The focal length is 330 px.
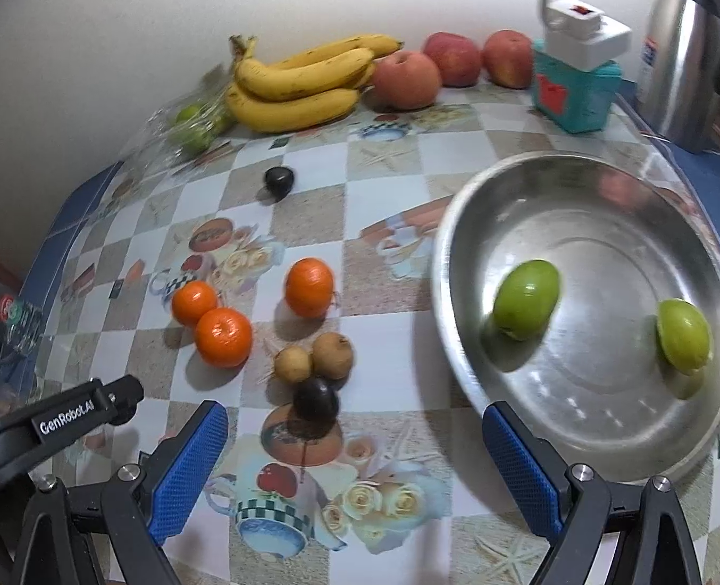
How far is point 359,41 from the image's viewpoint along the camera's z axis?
0.303m

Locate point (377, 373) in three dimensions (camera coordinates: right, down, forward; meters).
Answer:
(0.011, 0.048, 0.190)

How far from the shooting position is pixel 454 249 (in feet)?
0.613

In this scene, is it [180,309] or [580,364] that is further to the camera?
[180,309]

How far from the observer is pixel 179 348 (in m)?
0.231

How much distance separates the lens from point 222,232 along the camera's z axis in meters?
0.283

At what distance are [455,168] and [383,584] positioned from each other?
0.303m

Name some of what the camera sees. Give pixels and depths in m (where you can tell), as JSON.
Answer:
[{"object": "whole metal bowl", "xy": [594, 224], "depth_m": 0.203}, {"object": "steel kettle", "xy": [684, 54]}]

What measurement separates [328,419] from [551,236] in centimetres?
19.7

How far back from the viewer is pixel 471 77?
313 mm

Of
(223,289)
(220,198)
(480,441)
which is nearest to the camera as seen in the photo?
(480,441)

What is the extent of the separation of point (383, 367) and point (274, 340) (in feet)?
0.254

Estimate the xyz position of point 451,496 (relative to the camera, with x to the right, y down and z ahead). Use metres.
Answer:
(0.050, 0.108, 0.145)

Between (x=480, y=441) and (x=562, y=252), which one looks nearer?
(x=480, y=441)

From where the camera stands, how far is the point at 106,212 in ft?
1.262

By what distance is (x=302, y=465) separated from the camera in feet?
0.558

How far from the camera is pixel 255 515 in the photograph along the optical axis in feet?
0.515

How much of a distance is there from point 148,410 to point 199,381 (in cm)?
5.9
